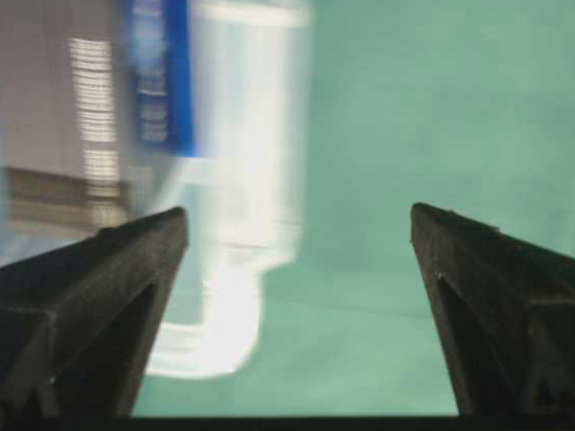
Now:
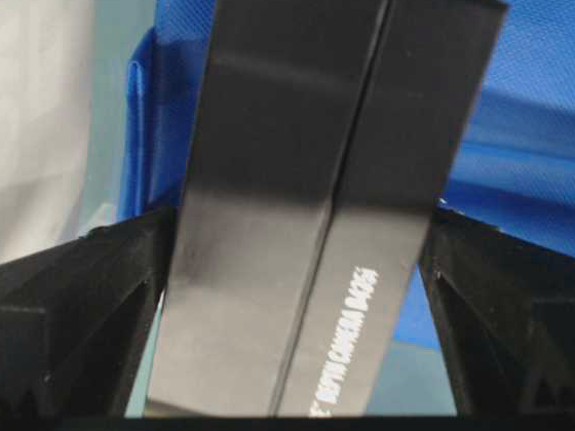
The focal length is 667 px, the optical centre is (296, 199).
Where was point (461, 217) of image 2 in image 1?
on the gripper
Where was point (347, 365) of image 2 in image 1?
out of view
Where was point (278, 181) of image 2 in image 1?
out of view
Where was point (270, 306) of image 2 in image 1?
out of view
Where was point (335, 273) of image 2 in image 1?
out of view
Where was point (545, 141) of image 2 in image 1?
out of view
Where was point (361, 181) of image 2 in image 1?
out of view
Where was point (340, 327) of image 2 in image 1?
out of view
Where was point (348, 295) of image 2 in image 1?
out of view
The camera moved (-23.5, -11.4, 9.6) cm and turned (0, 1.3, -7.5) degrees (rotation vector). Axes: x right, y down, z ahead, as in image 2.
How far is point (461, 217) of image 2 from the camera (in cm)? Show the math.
In image 1: it moves with the camera, so can't triangulate
Depth by eye ≈ 13.9 cm
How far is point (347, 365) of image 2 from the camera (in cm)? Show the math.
In image 1: out of view, so can't triangulate
Depth by eye ≈ 15.3 cm
